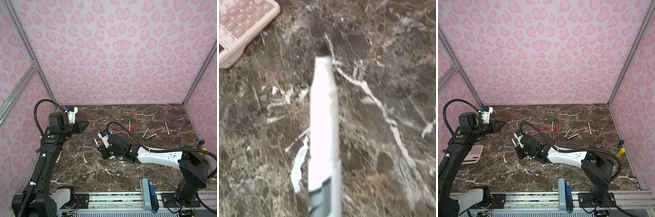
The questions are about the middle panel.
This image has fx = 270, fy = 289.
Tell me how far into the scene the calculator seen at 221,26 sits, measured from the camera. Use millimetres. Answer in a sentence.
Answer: The distance between the lens and the calculator seen at 221,26 is 367mm.
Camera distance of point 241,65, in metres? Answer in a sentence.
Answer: Point 241,65 sits 0.357m from the camera.
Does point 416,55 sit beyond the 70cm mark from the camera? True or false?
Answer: False.
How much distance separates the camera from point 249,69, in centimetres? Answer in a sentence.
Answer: The z-distance from the camera to point 249,69 is 34.9cm.
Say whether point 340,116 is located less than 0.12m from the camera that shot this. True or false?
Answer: False.
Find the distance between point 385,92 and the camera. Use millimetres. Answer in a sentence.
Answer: Seen from the camera, point 385,92 lies at a depth of 272mm.
